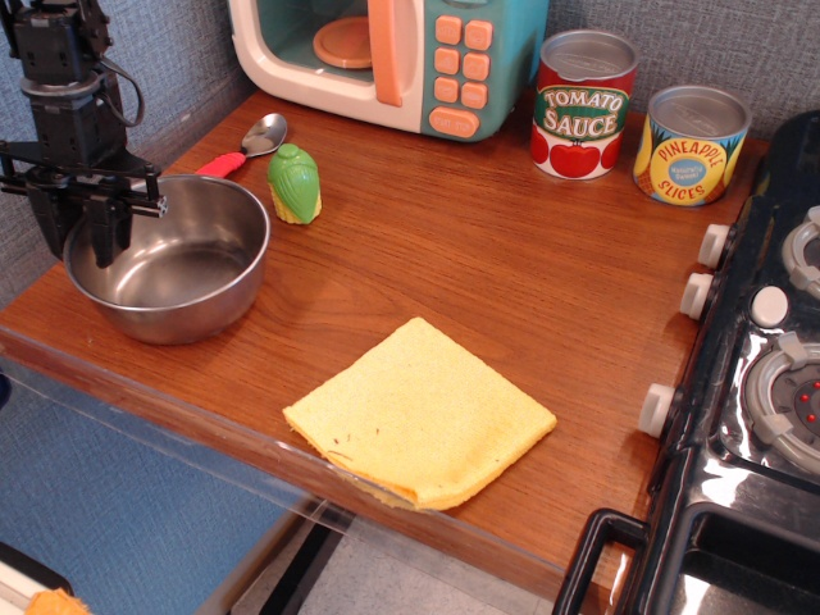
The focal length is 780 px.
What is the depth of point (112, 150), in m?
0.456
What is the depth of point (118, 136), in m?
0.461
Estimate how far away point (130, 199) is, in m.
0.449
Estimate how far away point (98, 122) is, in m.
0.438
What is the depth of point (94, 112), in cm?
43.3
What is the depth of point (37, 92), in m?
0.405
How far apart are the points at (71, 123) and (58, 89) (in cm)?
1.9
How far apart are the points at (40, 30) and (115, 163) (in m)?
0.079
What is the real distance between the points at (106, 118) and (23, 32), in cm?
6.4
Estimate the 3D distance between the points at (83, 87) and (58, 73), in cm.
1.4
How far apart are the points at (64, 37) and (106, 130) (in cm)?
6.2
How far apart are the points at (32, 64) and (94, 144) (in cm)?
5.1
